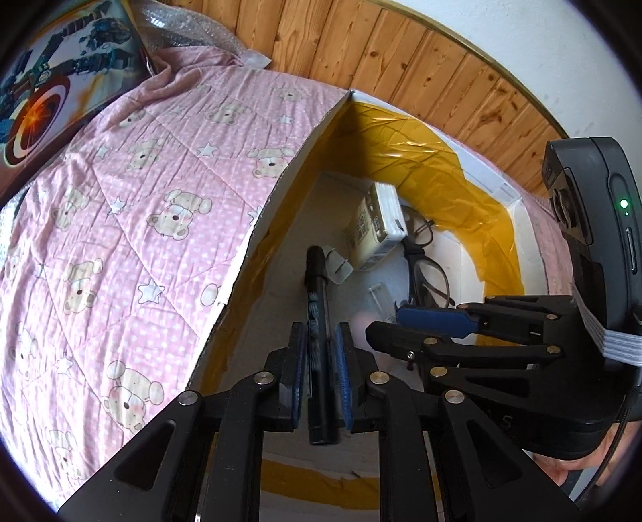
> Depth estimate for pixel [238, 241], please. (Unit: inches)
9.0 in
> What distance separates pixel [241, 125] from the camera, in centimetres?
29.6 cm
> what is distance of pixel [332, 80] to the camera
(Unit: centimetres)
42.0 cm
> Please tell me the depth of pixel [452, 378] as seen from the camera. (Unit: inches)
2.9 in
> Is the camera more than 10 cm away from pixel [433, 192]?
yes
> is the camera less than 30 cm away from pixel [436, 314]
yes
